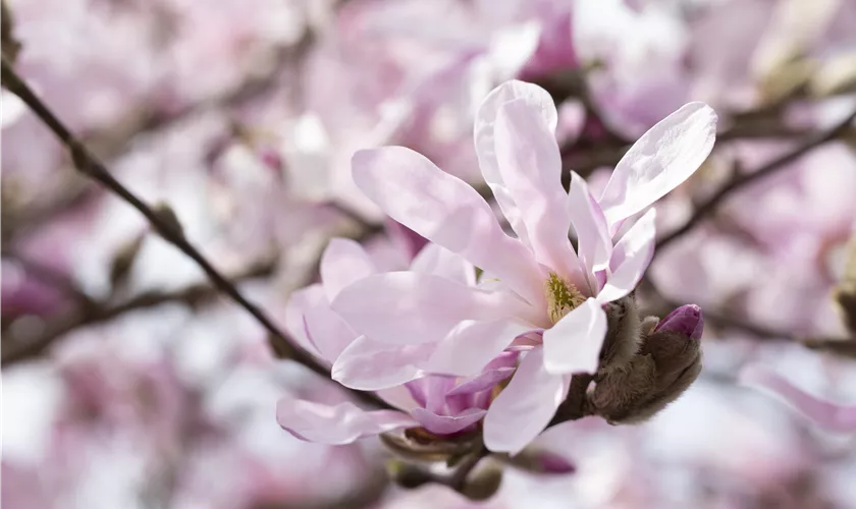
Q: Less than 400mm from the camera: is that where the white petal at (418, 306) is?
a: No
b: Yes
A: b
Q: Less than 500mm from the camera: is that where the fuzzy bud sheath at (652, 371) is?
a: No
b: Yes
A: b
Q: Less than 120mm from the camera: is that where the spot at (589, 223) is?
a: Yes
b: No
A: b
